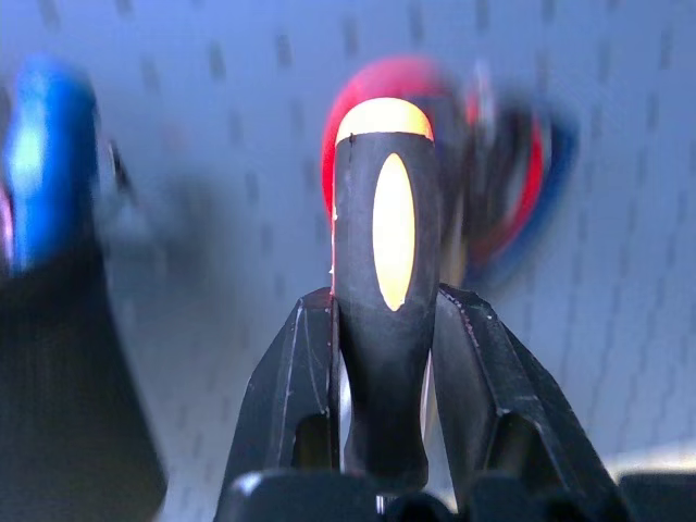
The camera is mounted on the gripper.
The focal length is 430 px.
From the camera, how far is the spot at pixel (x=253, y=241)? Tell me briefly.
It's 19 cm away.

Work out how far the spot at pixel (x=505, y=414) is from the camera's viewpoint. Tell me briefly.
Close to 6 cm.

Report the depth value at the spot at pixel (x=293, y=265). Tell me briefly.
That's 20 cm.

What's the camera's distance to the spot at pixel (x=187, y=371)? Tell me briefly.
Its depth is about 23 cm.

